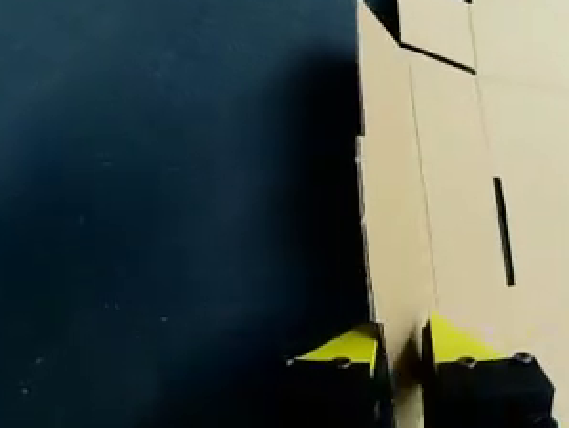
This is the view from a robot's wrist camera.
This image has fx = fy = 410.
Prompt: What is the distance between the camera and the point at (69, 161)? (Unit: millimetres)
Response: I'd say 113 mm.

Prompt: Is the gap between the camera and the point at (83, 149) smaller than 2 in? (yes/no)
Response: No.

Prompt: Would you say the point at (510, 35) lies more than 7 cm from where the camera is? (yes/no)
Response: Yes.

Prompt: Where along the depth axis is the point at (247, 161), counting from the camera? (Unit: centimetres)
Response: It's roughly 12.5 cm from the lens.

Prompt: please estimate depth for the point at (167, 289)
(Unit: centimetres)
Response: 11.4 cm, roughly.

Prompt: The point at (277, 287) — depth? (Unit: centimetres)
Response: Depth: 12.1 cm.

